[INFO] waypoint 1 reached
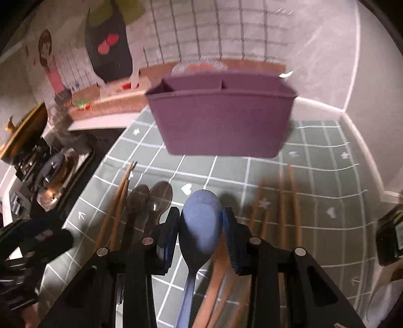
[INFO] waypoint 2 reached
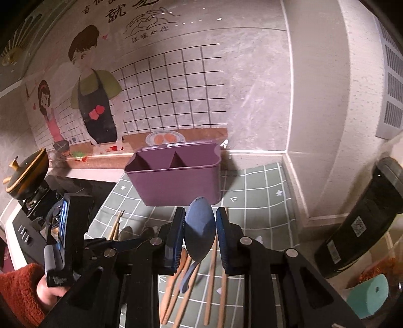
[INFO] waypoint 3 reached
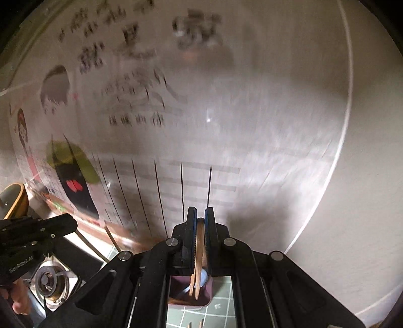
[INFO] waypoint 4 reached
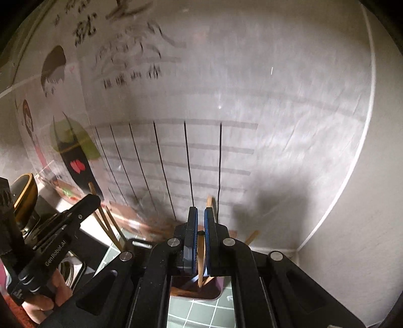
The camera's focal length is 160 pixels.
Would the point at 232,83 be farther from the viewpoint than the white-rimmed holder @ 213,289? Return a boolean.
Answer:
False
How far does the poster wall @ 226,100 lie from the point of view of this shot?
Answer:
About 5.6 in.
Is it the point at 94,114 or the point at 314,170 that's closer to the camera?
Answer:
The point at 314,170 sits closer.
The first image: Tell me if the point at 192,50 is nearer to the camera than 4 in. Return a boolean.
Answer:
False
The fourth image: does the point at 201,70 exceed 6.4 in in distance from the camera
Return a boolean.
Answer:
False
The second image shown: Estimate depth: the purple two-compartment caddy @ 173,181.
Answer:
11.2 in or so.
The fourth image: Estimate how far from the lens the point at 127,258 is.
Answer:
Close to 2.4 in.
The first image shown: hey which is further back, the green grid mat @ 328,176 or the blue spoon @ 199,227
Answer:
The green grid mat is deeper.
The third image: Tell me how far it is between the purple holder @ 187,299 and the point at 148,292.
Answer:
Roughly 10.9 in in a straight line.
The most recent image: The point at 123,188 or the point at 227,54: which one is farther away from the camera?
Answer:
The point at 123,188 sits farther back.
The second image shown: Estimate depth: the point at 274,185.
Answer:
Maybe 12.2 in.
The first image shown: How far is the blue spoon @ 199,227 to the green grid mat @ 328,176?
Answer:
It comes to 8.2 in.
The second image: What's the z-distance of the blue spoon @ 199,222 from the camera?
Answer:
Approximately 3.8 in.
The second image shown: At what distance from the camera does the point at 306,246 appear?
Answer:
Approximately 8.0 in.
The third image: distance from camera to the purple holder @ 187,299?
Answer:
The camera is 8.9 in from the purple holder @ 187,299.
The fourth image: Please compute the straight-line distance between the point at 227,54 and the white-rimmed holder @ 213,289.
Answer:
Approximately 12.0 in.
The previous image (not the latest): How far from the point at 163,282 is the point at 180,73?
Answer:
Approximately 7.4 in.
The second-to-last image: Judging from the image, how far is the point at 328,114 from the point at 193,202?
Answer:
Straight line: 9.4 in.
